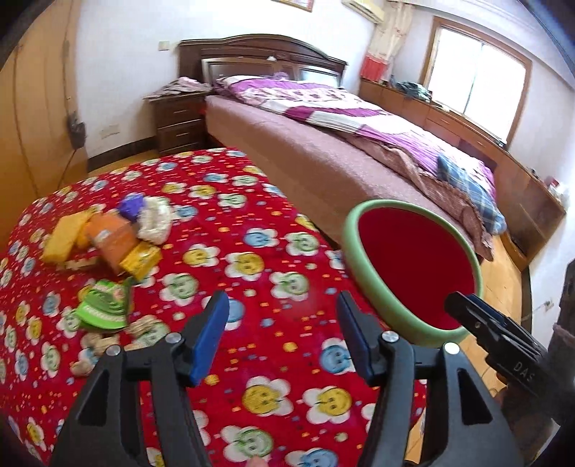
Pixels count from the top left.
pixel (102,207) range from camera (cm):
26.9
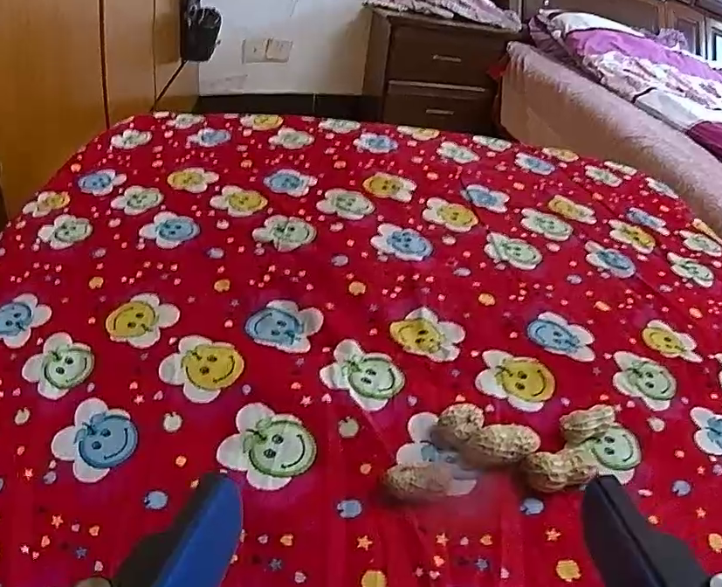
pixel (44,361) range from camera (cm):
22.4
